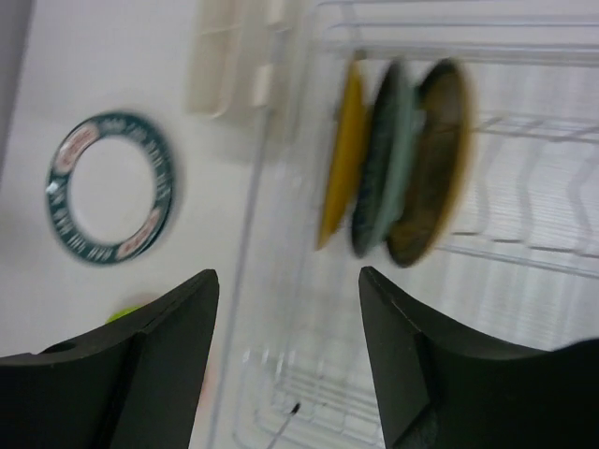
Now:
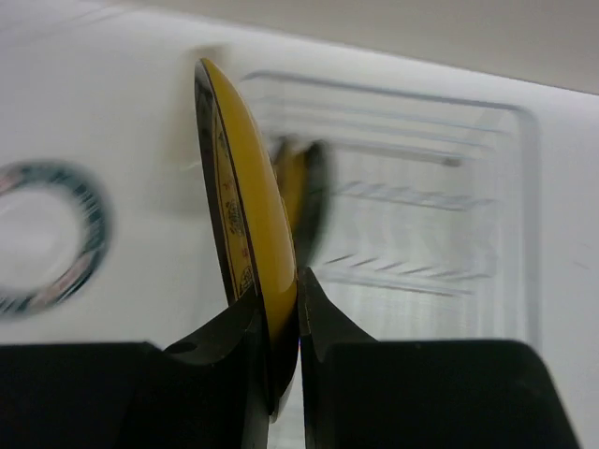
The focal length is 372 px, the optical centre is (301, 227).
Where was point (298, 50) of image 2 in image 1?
out of view
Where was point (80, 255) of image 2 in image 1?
[154, 206]
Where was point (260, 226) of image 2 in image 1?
moved
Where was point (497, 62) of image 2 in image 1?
out of view
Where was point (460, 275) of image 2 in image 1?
out of view
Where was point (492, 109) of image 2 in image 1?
out of view
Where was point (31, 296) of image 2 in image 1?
[119, 243]
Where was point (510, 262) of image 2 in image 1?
out of view
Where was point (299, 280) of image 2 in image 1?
on the gripper
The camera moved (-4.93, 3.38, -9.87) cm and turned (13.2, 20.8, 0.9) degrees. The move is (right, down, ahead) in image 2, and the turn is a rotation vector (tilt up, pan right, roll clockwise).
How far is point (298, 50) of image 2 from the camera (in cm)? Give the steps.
Match in image 1: out of view, so can't triangulate
Estimated depth ≈ 52.0 cm
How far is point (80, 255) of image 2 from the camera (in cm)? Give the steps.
Match in image 1: (154, 206)
Lens distortion: small
Without the rotation = (154, 206) rotated by (-13.2, -20.8, -0.9) degrees = (-43, 304)
Disparity in x = -43 - 80 = -123 px
Pixels from centre = -43 - 301 = -344 px
Depth = (focal length · move right - pixels from centre · move ahead) / disparity = (372 · (-4.93) - (-344) · (-9.87)) / (-123) = (-1833.96 - 3395.28) / (-123) = -5229.24 / (-123) = 42.5 cm
